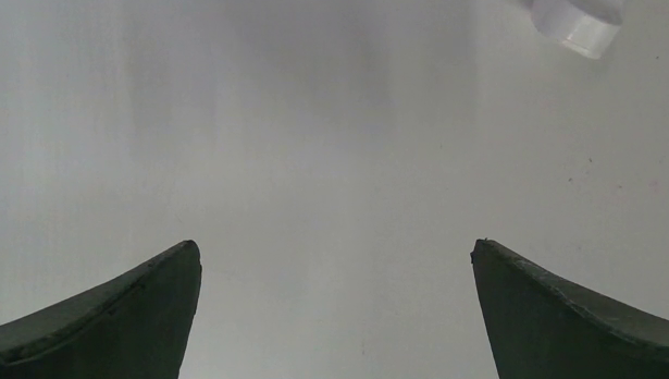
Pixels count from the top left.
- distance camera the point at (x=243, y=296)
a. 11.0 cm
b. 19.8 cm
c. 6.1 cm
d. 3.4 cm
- b
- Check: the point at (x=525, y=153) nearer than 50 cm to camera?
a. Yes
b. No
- a
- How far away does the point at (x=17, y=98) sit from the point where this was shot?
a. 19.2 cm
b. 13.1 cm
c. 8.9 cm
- a
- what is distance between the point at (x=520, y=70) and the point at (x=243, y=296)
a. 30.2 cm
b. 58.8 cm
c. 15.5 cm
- c
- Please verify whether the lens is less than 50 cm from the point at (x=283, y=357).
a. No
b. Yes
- b
